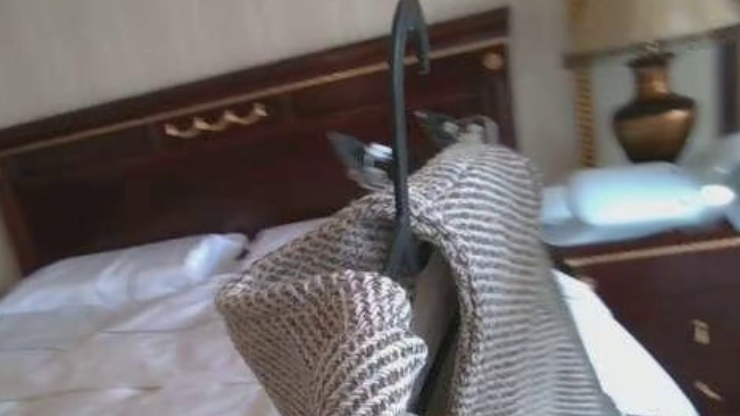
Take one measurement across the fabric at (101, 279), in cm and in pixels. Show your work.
True size ≈ 79.3 cm
Edge pixels: (4, 297), (238, 255)
Apparent size = √((238 − 4)² + (297 − 255)²) = 238 px
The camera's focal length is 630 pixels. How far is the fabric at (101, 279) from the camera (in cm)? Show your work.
Distance from the camera = focal length × true size / apparent size = 630 × 79.3 / 238 = 209.9 cm
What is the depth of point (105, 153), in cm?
222.5
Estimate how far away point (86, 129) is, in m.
2.206
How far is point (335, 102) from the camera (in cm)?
200.2
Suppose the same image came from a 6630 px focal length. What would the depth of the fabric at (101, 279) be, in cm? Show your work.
Distance from the camera = focal length × true size / apparent size = 6630 × 79.3 / 238 = 2209.1 cm
